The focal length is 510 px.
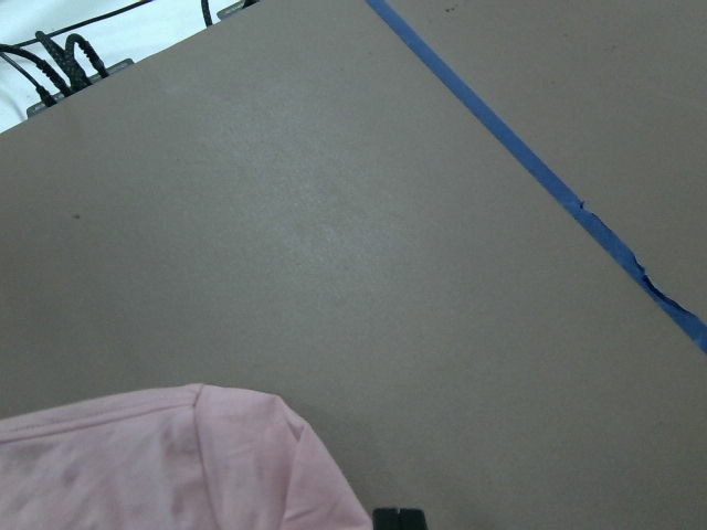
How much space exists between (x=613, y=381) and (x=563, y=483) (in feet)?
0.17

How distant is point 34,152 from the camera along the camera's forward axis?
287 mm

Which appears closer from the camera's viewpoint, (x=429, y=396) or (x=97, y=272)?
(x=429, y=396)

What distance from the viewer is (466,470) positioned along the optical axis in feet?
0.70

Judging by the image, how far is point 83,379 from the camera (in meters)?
0.23

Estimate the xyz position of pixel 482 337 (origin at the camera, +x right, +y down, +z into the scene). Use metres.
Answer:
(0.059, 0.034, 0.236)

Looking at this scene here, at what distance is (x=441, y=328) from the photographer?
0.783 ft

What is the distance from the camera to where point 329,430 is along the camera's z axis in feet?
0.73

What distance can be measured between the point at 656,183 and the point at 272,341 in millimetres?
212

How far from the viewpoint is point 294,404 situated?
22.7 centimetres

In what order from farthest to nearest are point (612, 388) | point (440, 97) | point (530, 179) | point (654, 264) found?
point (440, 97), point (530, 179), point (654, 264), point (612, 388)

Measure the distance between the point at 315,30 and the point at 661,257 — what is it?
23.6 cm

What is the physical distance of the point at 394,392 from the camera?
0.23 metres

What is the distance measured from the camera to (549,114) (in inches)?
11.26

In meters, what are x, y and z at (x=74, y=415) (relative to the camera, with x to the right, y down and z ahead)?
(-0.125, 0.068, 0.227)

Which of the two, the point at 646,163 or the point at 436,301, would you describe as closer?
the point at 436,301

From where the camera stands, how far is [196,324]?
24.3 centimetres

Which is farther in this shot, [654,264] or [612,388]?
[654,264]

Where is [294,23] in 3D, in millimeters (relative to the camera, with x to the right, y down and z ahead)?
(-38, -151, 321)

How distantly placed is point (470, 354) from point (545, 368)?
0.03 m

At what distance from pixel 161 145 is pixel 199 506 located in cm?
18.9

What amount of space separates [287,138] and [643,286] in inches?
7.78

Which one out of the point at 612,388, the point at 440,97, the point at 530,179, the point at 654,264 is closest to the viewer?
the point at 612,388
